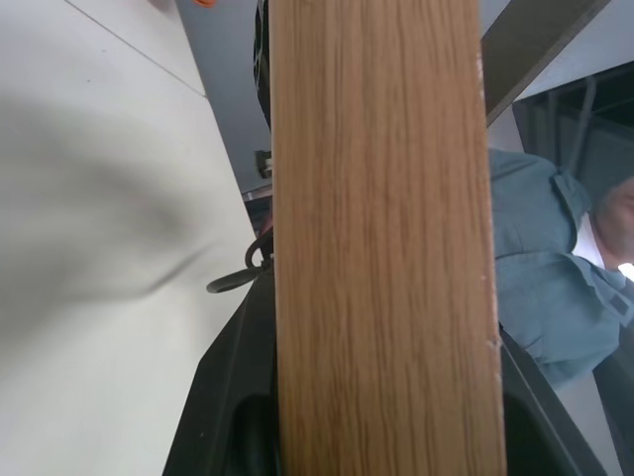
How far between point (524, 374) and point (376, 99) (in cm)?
5.4

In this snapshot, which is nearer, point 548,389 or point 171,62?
point 548,389

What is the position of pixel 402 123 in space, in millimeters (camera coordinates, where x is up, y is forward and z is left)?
(18, 60, -13)

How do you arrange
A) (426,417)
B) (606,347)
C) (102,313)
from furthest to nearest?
(606,347)
(102,313)
(426,417)

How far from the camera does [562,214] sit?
82.1 cm

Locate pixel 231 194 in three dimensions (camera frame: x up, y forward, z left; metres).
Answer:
(0.072, 0.627, 0.137)

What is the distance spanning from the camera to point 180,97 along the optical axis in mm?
523

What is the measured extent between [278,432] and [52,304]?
20.2 cm

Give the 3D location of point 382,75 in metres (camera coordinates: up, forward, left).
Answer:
(0.025, 0.060, -0.010)

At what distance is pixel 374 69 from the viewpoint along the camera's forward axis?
0.198ft

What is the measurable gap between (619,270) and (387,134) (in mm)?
971

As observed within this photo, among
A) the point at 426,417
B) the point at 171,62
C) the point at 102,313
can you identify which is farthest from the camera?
the point at 171,62

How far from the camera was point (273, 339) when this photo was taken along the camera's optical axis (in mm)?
70

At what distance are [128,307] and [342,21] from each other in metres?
0.268

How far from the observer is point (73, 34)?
31.4cm

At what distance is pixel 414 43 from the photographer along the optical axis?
0.060m

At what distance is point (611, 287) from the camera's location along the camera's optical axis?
77.8 centimetres

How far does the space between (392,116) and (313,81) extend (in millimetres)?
14

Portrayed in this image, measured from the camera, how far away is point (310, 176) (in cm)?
6.1

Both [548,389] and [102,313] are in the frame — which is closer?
[548,389]

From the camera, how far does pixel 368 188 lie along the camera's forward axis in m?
0.060

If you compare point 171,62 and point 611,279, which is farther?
point 611,279

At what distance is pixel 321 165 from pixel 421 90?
1.9cm
